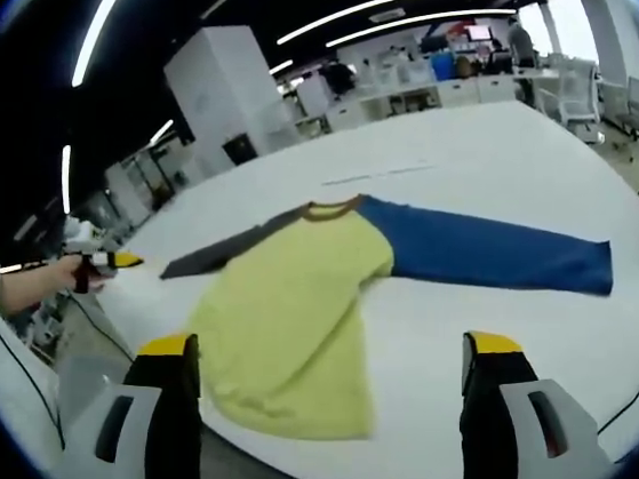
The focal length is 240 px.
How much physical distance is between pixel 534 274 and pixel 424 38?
6411 mm

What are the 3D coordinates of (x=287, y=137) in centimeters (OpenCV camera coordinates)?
(-44.5, -137.9, 308.1)

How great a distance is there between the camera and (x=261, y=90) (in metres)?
2.822

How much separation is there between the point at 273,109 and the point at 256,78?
2.608 ft

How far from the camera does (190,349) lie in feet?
0.290

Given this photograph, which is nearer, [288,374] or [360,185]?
[288,374]

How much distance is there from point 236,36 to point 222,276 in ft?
12.022

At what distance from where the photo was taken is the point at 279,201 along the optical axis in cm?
65.4

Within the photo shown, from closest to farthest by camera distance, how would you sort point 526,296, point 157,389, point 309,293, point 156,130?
point 157,389
point 526,296
point 309,293
point 156,130

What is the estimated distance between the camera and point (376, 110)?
257.1cm

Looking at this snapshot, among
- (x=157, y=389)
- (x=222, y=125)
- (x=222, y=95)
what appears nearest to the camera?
(x=157, y=389)

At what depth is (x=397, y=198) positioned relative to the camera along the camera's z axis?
43.2cm

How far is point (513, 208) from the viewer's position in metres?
0.277

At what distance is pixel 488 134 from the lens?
19.72 inches

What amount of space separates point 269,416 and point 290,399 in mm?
32

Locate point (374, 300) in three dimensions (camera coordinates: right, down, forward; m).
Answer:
(0.065, 0.072, 0.278)

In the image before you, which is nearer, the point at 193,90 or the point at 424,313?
the point at 424,313

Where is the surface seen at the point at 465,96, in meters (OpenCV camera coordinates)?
(1.311, -1.283, 1.611)

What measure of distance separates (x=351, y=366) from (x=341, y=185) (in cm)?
44.2

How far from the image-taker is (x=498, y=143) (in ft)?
1.446

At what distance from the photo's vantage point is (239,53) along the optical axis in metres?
2.462

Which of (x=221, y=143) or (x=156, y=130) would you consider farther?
(x=156, y=130)

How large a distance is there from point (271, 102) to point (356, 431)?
3593mm
